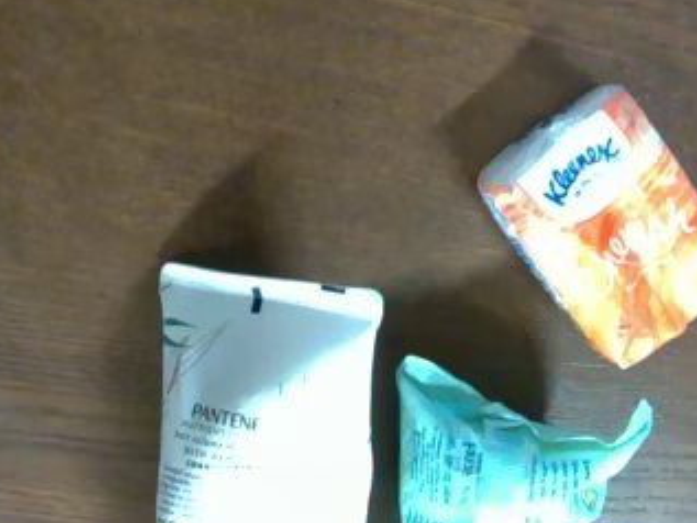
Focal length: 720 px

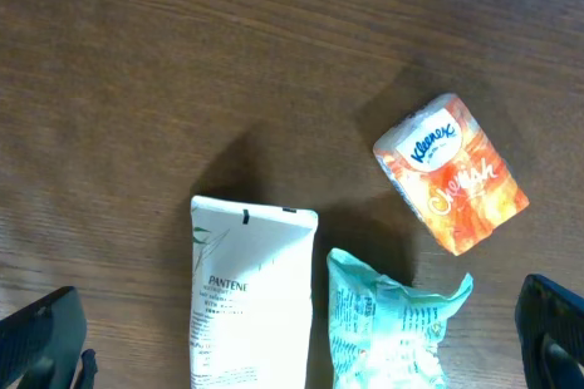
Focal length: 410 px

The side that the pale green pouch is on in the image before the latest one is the right.
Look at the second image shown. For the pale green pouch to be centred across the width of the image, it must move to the left.
